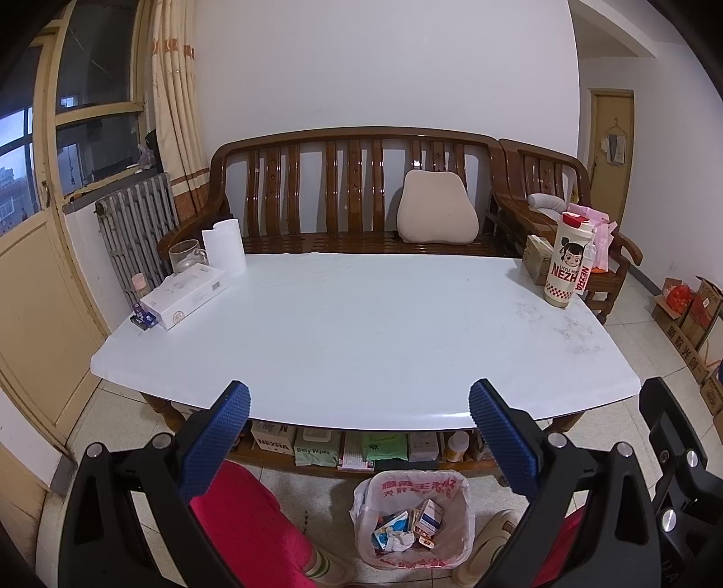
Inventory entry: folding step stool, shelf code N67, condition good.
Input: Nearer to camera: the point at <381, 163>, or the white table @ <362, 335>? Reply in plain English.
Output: The white table @ <362, 335>, I think.
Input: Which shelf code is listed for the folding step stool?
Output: N67
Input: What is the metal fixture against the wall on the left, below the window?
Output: It is a radiator.
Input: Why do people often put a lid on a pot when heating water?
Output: A lid keeps heat in, so the water boils sooner.
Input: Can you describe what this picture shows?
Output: A room with a white-covered table, wooden seats behind it, a lined trash bin in front, and two dark gripper arms reaching in at the bottom.
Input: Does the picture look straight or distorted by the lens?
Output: It has wide-angle distortion, with curved lines and dark corners.
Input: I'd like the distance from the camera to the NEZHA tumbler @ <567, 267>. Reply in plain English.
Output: 42.6 centimetres.
